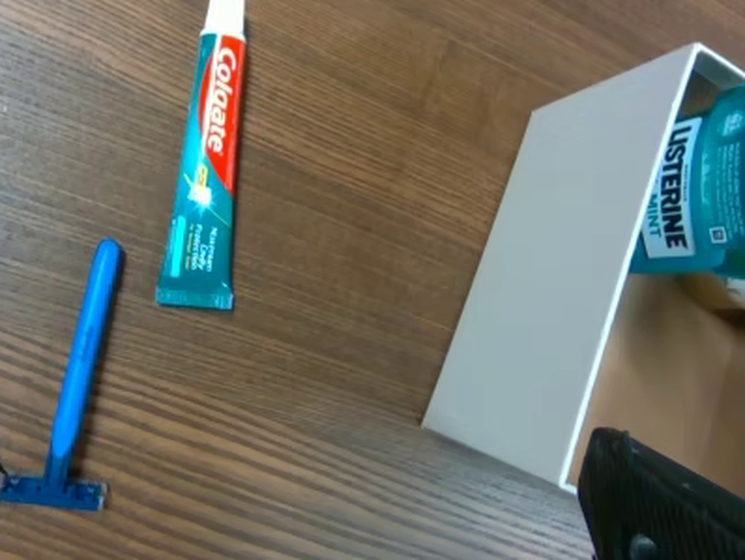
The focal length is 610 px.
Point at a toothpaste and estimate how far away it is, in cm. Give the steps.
Pixel: (193, 276)
Opposite edges: (195, 305), (208, 8)
Size in pixels = √((208 − 195)² + (305 − 8)²) = 297 px
Real size ≈ 13.5 cm
Depth = focal length × real size / size in pixels = 610 × 13.5 / 297 = 27.7 cm
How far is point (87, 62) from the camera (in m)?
0.274
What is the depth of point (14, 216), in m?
0.260
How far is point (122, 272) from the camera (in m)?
0.271
